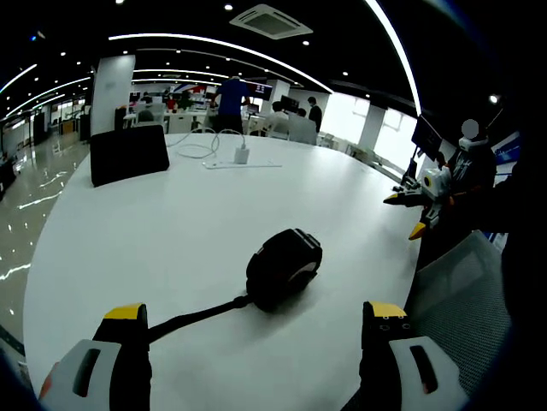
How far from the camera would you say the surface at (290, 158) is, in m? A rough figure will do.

Roughly 0.84 m.

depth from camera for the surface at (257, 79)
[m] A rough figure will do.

Around 5.57 m.

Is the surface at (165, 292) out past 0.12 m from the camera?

Yes

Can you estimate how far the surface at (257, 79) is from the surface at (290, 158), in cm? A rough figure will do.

Roughly 692 cm in a straight line.

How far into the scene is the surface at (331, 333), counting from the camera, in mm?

The surface at (331, 333) sits about 178 mm away.

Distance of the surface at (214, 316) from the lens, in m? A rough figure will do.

Maybe 0.17 m.

